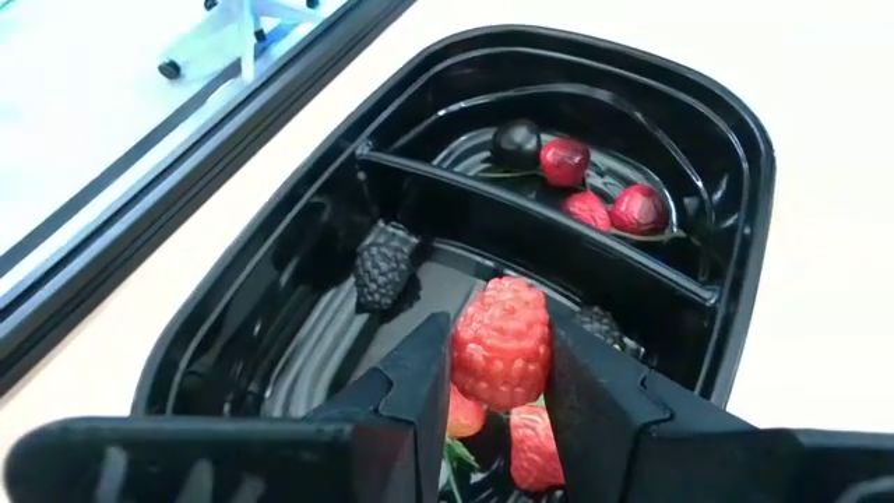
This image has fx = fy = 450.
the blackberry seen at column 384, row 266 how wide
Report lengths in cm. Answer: ~2.2 cm
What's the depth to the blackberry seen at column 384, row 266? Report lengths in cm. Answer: ~18.5 cm
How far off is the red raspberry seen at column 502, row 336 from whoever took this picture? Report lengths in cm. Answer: ~9.5 cm
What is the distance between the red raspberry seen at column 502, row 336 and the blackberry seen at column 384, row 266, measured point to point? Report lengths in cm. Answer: ~9.9 cm
